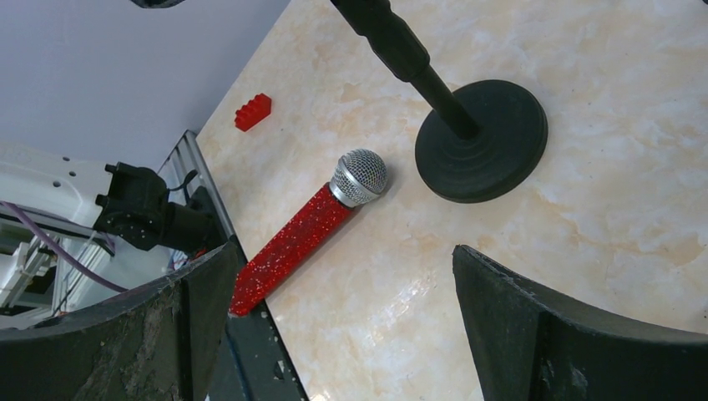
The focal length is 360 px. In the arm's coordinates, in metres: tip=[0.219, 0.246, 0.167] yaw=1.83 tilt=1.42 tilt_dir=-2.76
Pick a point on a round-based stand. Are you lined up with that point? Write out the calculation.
Round-based stand: pixel (481, 138)
Going straight down, the gripper lands at: (480, 317)
Gap right in the image: about 0.032 m
Gap up in the image: about 0.131 m
Image right, in the arm's axes = (cos(yaw), sin(yaw)) = (cos(1.83), sin(1.83)) = (-0.256, 0.967)
Image up, in the arm's axes = (-sin(yaw), cos(yaw)) = (-0.967, -0.256)
Move = gap right * image right + gap up * image up = 0.032 * (-0.256, 0.967) + 0.131 * (-0.967, -0.256) = (-0.135, -0.003) m
Goal = tip + move = (0.219, 0.246) + (-0.135, -0.003) = (0.084, 0.243) m
Length of the move = sqrt((-0.135)^2 + (-0.003)^2) = 0.135 m
Lined up (within 0.02 m)? 0.135 >= 0.02, so no
